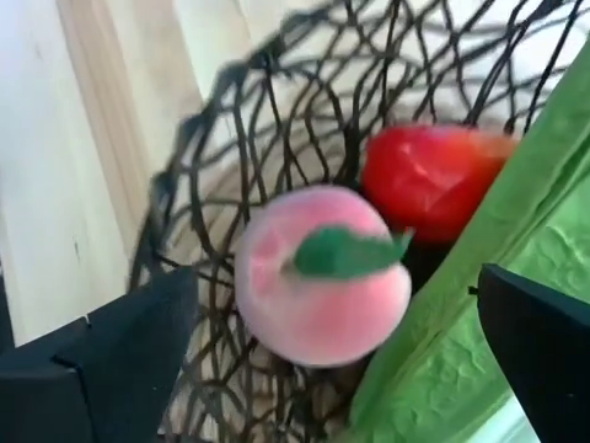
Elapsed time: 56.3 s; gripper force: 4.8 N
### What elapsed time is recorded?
56.3 s

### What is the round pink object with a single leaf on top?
A peach

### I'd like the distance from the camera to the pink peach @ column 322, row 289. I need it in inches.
6.0

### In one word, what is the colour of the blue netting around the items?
Black

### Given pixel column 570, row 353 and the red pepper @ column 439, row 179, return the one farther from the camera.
red pepper @ column 439, row 179

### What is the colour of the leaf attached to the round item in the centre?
The leaf is green.

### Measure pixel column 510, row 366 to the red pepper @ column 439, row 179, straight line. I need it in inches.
4.6

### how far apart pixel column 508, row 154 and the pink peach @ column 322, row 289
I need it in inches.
4.8

